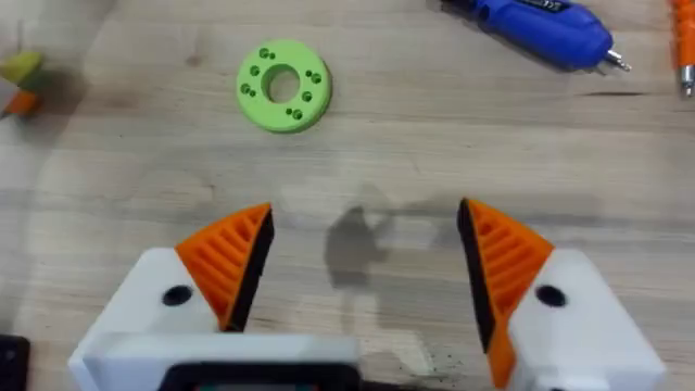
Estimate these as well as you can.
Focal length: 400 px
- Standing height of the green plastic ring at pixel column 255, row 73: 2.1 cm
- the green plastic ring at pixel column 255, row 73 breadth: 9.2 cm
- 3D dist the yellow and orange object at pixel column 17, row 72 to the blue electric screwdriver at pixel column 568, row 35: 52.1 cm
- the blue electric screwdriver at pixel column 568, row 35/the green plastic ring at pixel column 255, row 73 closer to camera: the blue electric screwdriver
